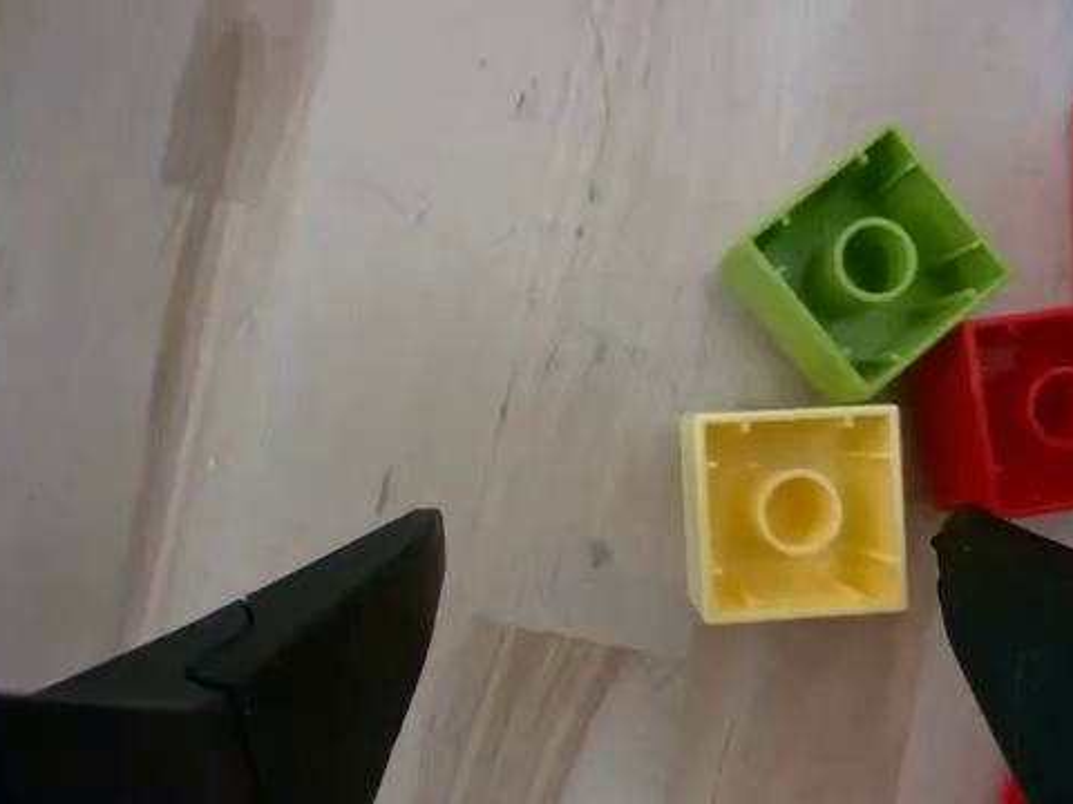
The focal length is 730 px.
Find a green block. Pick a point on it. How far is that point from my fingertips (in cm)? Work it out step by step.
Where the fingertips would meet: at (687, 535), depth ≈ 11.0 cm
Green block: at (866, 269), depth ≈ 11.8 cm
Ahead = object depth − fingertip depth = 11.8 − 11.0 = 0.8 cm
Right of the fingertips ≈ 3.0 cm
Down from the fingertips ≈ -4.2 cm
Straight-line distance = √(ahead² + right² + down²) = √(0.8² + 3.0² + (-4.2)²) = 5.2 cm
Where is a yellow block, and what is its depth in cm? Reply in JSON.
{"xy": [790, 470], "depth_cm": 11.2}
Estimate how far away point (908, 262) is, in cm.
11.1
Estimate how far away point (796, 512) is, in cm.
11.3
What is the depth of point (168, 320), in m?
0.127
